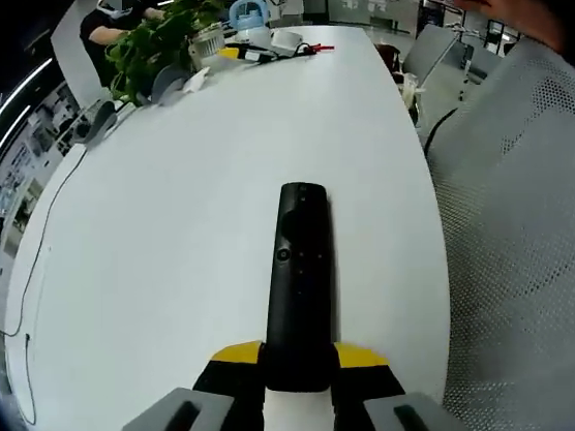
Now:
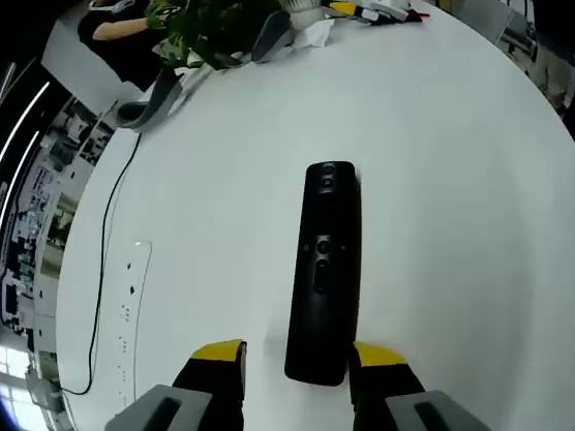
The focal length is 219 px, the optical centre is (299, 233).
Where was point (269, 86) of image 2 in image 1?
[145, 127]
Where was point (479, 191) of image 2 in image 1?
[181, 195]
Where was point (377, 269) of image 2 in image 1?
[115, 237]
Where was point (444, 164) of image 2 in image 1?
[173, 179]
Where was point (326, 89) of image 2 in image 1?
[162, 132]
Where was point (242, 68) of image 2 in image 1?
[152, 107]
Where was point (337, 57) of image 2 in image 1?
[193, 102]
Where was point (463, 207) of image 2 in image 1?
[164, 205]
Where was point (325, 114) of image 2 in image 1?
[147, 151]
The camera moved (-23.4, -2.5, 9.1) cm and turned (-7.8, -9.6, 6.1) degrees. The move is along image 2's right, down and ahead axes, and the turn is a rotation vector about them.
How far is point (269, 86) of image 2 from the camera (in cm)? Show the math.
In image 1: (145, 127)
Lens distortion: too large to triangulate
Depth ~ 24.5 cm
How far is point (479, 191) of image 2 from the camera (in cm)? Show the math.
In image 1: (181, 195)
Lens distortion: too large to triangulate
Depth ~ 12.5 cm
